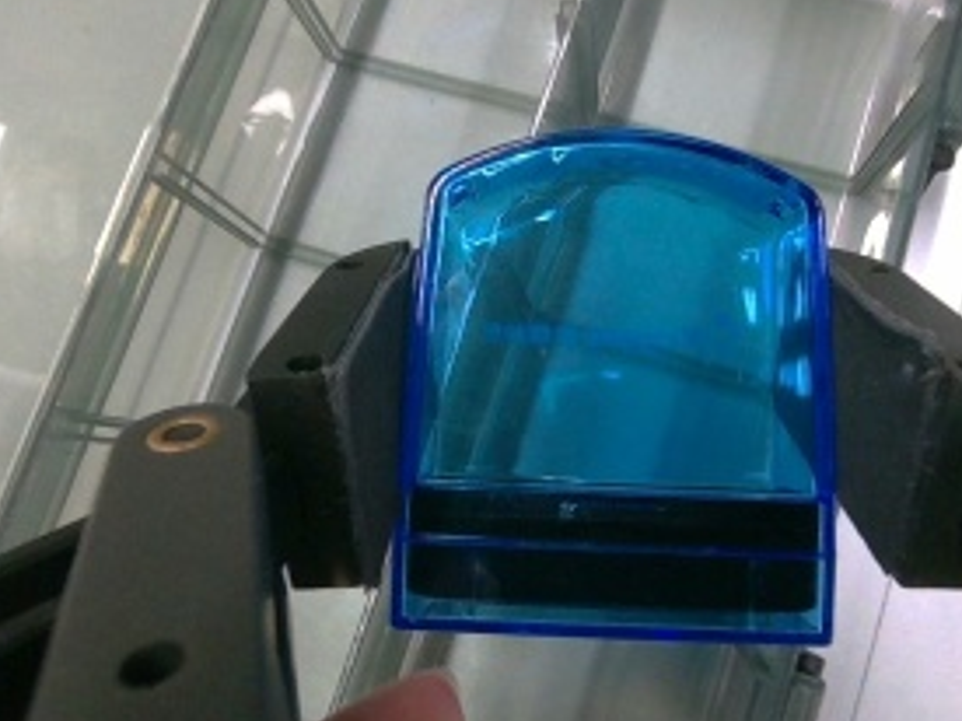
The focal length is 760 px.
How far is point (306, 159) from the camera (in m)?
0.178
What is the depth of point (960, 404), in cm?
7.4
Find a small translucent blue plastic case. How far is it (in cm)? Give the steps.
Pixel: (620, 442)
Endpoints: (610, 636), (629, 132)
Span in the image = √((629 − 610)² + (636 − 132)²) = 504 px
True span ≈ 5.8 cm
Distance = focal length × true span ÷ span in the image = 760 × 5.8 ÷ 504 = 8.7 cm
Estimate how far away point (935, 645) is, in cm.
14.9
